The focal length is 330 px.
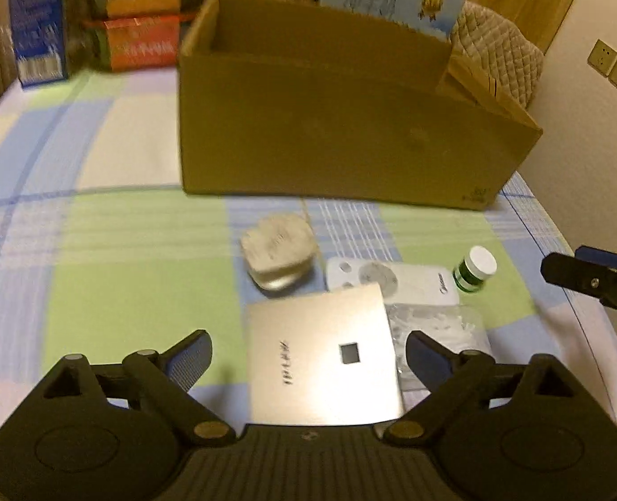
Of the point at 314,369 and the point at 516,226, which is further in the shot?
the point at 516,226

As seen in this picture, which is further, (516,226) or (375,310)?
(516,226)

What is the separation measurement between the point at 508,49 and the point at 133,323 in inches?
36.44

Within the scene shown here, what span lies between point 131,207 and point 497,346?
336mm

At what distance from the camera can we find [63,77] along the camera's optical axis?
1.080ft

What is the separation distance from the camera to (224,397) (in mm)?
184

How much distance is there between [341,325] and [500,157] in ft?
0.845

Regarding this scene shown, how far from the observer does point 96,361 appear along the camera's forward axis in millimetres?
174

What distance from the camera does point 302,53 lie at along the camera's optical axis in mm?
371

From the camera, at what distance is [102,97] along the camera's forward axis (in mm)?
333

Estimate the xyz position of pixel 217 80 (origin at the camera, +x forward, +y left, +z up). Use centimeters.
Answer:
(19.1, 5.9, 11.0)

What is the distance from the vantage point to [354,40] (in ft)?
1.188

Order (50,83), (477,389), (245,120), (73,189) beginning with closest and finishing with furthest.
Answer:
(477,389), (245,120), (73,189), (50,83)

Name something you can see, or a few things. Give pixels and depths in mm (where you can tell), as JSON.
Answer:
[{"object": "white remote", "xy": [407, 279], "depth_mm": 254}, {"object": "flat metallic square case", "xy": [322, 355], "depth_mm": 136}, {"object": "clear plastic bag", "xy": [438, 328]}, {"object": "open cardboard box", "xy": [340, 118], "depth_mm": 231}, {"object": "white lid", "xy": [474, 268], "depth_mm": 259}]

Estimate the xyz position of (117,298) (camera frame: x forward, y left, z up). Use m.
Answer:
(0.204, 0.133, -0.033)

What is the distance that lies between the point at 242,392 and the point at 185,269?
0.097m

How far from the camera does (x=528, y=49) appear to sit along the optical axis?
0.607 m

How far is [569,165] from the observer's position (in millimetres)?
707
